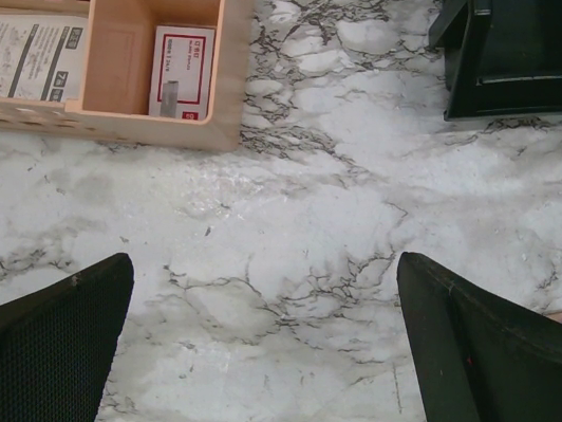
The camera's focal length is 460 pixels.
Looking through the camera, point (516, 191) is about 0.289 m away.
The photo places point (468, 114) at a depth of 0.264 m.
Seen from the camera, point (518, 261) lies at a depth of 0.288 m.
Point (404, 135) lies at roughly 0.293 m from the camera.
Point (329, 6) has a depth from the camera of 0.297 m.
